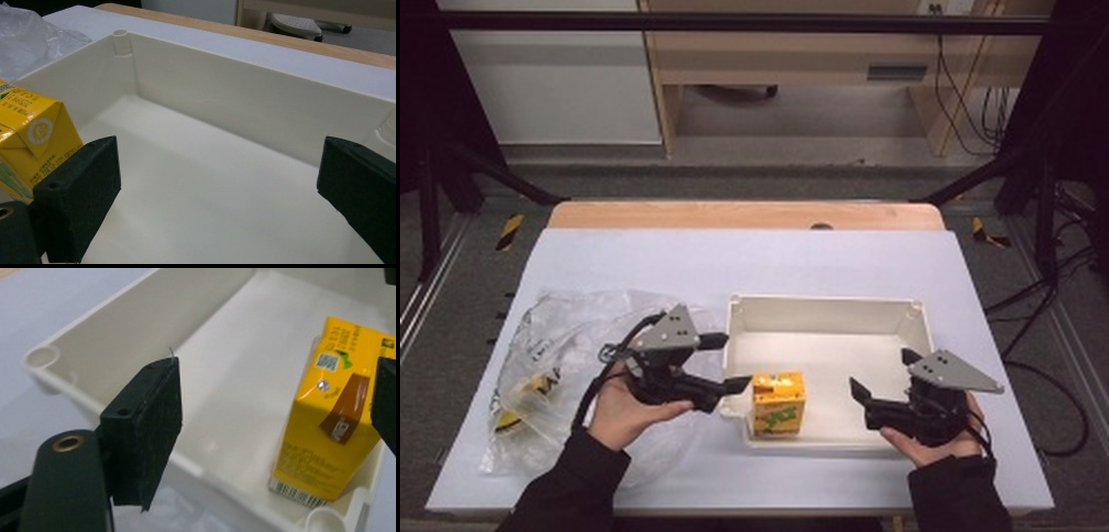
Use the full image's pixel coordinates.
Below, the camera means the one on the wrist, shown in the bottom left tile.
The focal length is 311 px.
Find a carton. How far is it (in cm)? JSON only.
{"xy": [330, 418], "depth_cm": 14.5}
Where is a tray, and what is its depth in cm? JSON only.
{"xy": [156, 311], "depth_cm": 25.3}
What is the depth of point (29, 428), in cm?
22.9
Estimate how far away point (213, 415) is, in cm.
24.7
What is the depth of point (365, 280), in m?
0.339
